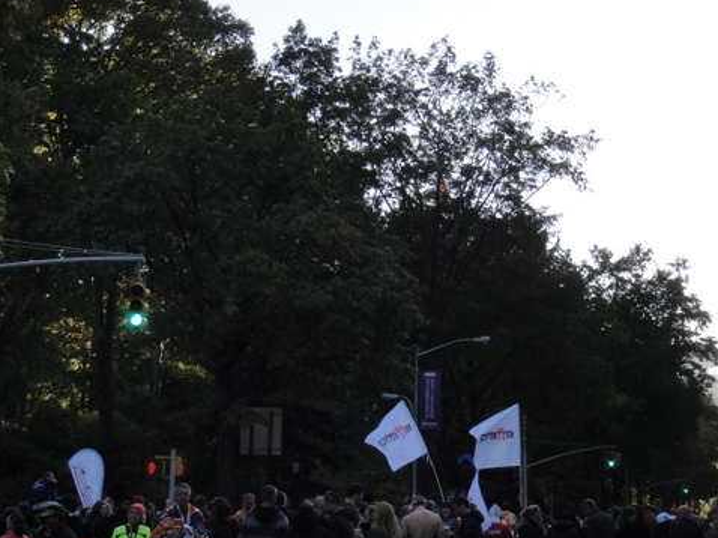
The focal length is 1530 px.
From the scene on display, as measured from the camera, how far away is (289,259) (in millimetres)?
41741

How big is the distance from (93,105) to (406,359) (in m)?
11.9

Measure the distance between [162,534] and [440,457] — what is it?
39607 millimetres

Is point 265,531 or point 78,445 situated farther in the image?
point 78,445

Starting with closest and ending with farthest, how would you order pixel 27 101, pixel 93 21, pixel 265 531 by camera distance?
1. pixel 265 531
2. pixel 27 101
3. pixel 93 21

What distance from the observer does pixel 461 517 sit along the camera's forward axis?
68.7ft

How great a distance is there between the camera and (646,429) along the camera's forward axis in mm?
75208

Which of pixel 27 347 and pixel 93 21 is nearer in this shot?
pixel 27 347

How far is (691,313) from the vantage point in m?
78.6

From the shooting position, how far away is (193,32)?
48.3 m

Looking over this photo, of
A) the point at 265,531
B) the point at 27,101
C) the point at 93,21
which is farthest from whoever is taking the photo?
the point at 93,21

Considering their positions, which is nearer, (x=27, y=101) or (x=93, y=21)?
(x=27, y=101)

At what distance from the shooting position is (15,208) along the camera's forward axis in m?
41.9

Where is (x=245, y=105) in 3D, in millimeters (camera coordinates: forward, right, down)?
(44764, -3307, -4758)

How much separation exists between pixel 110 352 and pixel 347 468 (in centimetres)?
1011

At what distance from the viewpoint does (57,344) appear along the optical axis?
148 ft

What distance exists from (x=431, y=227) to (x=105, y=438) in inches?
531

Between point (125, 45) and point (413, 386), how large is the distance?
14.1 meters

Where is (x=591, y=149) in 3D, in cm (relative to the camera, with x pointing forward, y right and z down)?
(5328, 813, -418)

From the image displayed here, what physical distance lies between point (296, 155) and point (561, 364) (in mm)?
17572

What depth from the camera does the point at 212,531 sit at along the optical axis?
21309mm

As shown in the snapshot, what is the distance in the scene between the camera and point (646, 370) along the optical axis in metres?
75.9

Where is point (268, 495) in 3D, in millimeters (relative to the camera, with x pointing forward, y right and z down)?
(17738, -1053, 2623)
